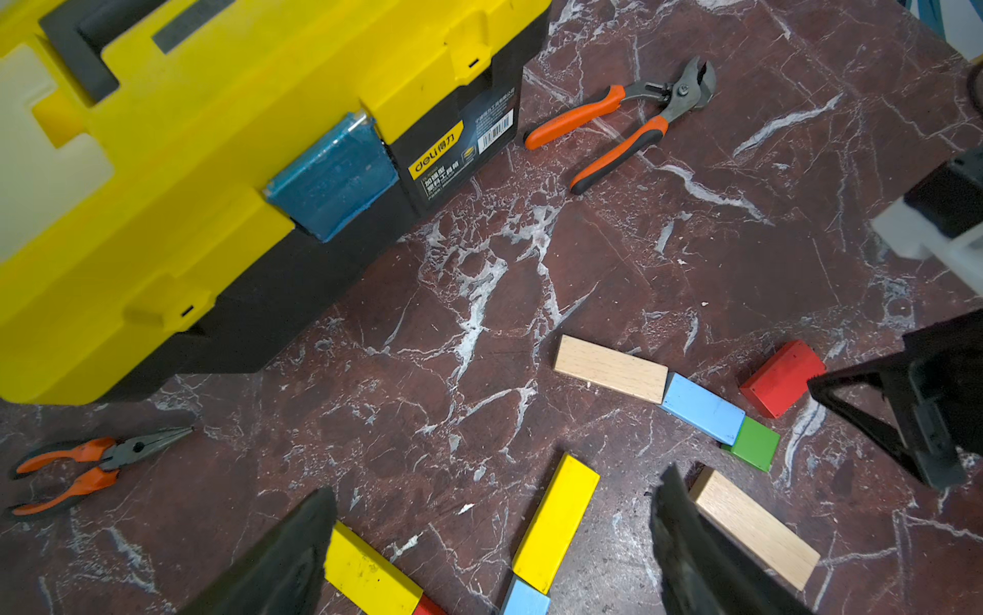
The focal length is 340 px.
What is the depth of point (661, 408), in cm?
29.3
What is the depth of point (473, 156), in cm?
30.9
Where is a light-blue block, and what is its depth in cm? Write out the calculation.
Position in the image: (691, 402)
Opposite edges: (693, 426), (711, 392)
Span in the image = √((711 - 693)² + (426 - 392)²) = 38 px
Real span ≈ 3.0 cm
Depth = focal length × real span / span in the image = 340 × 3.0 / 38 = 26.8 cm
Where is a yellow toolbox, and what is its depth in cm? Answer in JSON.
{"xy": [192, 214], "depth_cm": 16.1}
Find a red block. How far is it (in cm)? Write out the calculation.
Position in the image: (773, 389)
Opposite edges: (754, 407), (813, 351)
Span in the image = √((813 - 754)² + (407 - 351)²) = 81 px
Real span ≈ 6.5 cm
Depth = focal length × real span / span in the image = 340 × 6.5 / 81 = 27.3 cm
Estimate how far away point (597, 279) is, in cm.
31.7
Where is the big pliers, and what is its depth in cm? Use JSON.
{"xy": [687, 95], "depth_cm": 33.7}
